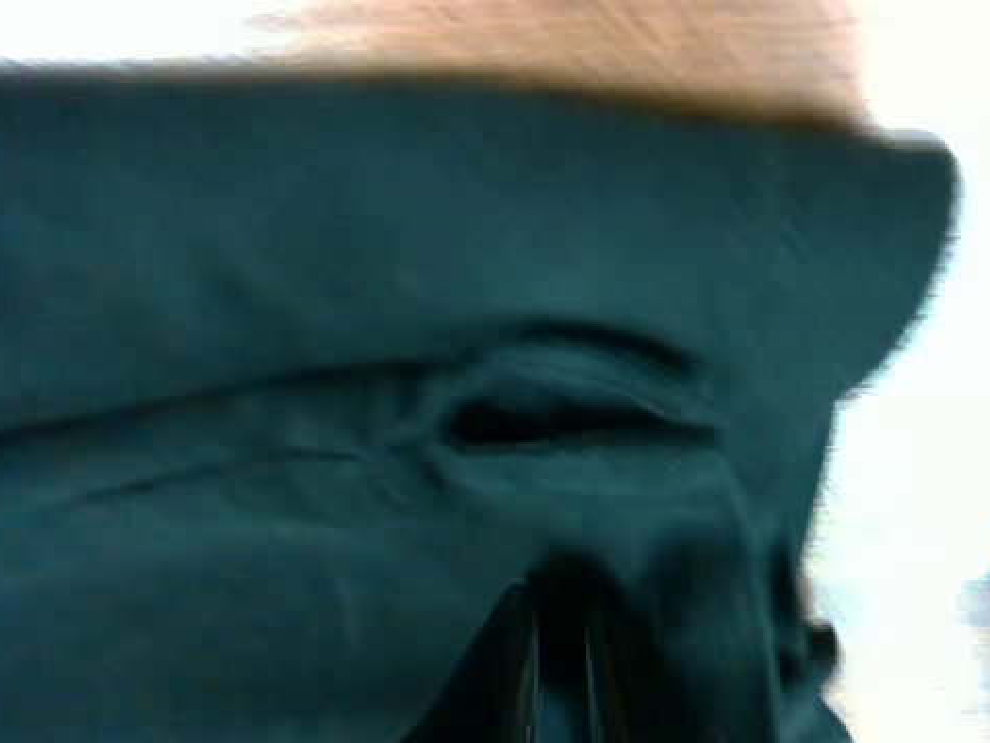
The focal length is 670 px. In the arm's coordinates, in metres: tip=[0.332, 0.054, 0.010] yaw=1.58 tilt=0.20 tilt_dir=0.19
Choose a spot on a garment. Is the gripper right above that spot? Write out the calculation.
Garment: pixel (386, 343)
Spot straight below the gripper: (571, 550)
Error right in the picture ≈ -0.025 m
Error up in the picture ≈ 0.034 m
Picture right, in the arm's axes = (cos(yaw), sin(yaw)) = (cos(1.58), sin(1.58)) = (-0.009, 1.000)
Picture up, in the arm's axes = (-sin(yaw), cos(yaw)) = (-1.000, -0.009)
Move = error right × picture right + error up × picture up = -0.025 × (-0.009, 1.000) + 0.034 × (-1.000, -0.009) = (-0.034, -0.025) m
New position = tip + move = (0.332, 0.054) + (-0.034, -0.025) = (0.298, 0.029) m
Length of the move = √((-0.034)² + (-0.025)²) = 0.042 m
Lined up (within 0.02 m)? 0.042 ≥ 0.02, so no
